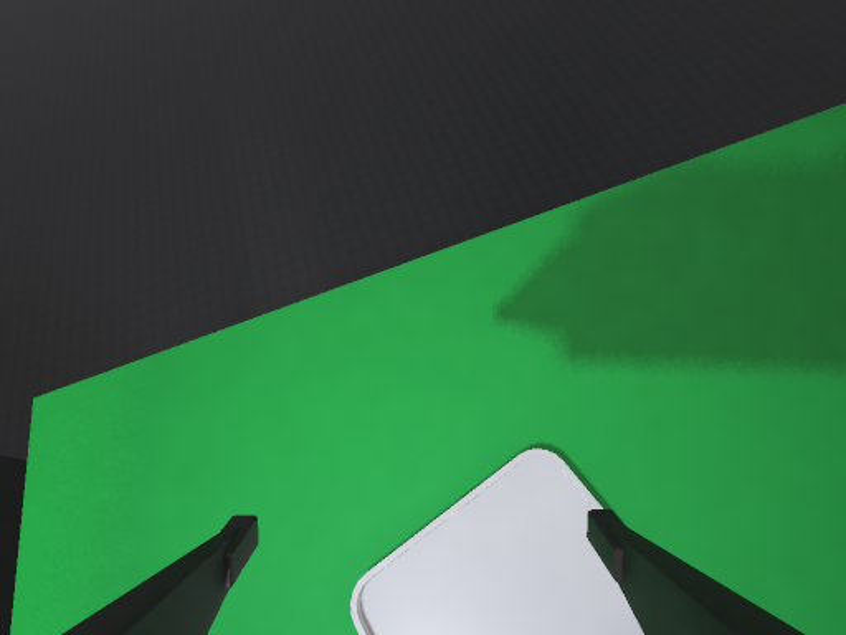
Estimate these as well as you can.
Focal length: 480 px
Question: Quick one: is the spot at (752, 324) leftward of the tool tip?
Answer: no

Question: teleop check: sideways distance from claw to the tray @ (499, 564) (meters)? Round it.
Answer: 0.05 m to the right

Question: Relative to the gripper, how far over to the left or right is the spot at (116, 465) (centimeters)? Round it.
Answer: 27 cm to the left

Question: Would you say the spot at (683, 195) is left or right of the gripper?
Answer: right

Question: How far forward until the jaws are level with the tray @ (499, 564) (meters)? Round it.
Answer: 0.19 m

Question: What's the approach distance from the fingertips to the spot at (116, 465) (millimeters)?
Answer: 287 mm

